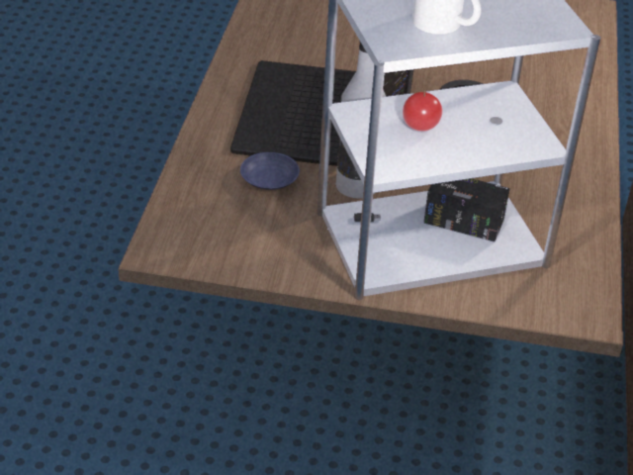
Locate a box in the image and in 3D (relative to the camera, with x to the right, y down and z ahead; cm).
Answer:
(467, 207), at (25.1, -5.0, 207.4)

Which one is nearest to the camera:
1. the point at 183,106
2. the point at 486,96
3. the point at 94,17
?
the point at 486,96

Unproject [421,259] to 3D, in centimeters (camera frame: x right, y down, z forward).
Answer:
(17.4, 3.7, 205.7)

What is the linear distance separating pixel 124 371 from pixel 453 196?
0.962m

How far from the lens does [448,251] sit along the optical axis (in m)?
2.075

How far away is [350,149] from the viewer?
1923 millimetres

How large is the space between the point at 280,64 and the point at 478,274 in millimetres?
692

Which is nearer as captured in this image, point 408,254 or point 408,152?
point 408,152

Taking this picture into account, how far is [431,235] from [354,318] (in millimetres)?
774

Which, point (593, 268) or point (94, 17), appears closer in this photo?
point (593, 268)

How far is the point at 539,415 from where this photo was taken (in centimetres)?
264.8

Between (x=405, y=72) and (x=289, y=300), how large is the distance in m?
0.495

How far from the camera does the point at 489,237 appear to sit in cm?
209.6

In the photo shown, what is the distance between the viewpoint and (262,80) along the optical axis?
2.448 m

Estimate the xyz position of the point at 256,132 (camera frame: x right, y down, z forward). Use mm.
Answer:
(-111, -196, 2316)

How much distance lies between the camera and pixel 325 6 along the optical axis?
270.2cm

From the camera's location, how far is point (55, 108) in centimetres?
343.1

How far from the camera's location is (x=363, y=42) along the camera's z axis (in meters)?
1.776
